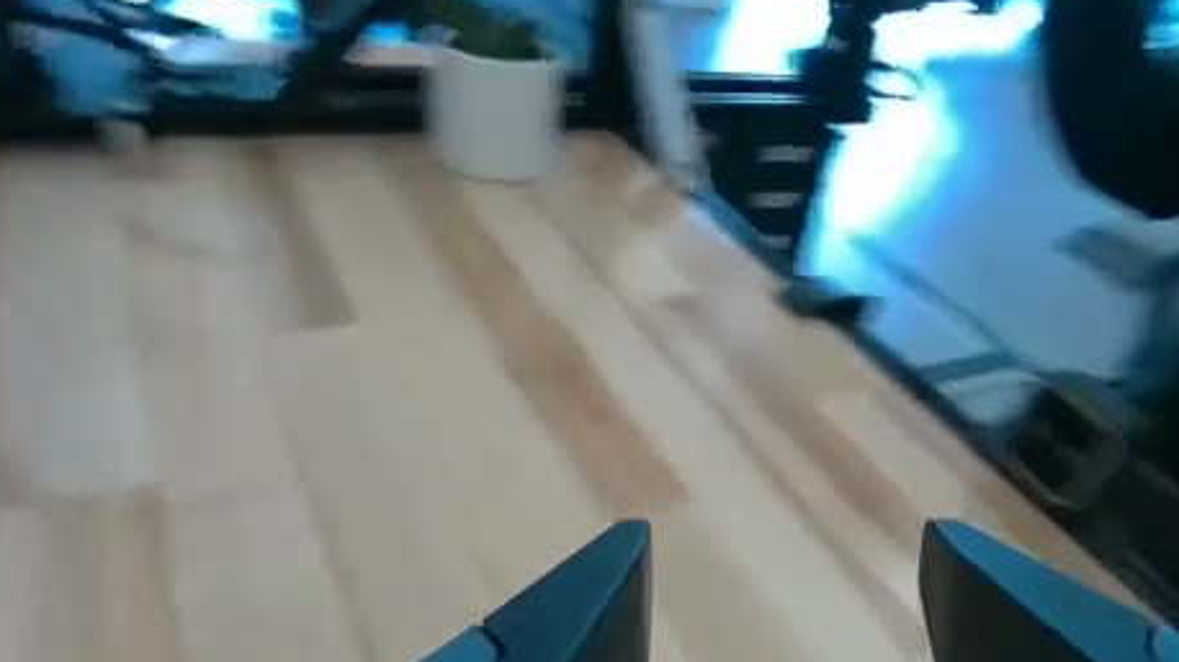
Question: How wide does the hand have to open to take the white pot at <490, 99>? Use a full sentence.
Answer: The width across the white pot at <490, 99> works out to 8.2 cm.

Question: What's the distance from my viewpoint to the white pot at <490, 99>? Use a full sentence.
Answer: The white pot at <490, 99> appears at a camera distance of 51.0 cm.

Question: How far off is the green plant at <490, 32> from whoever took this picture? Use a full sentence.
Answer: The depth at the green plant at <490, 32> is 51.1 cm.

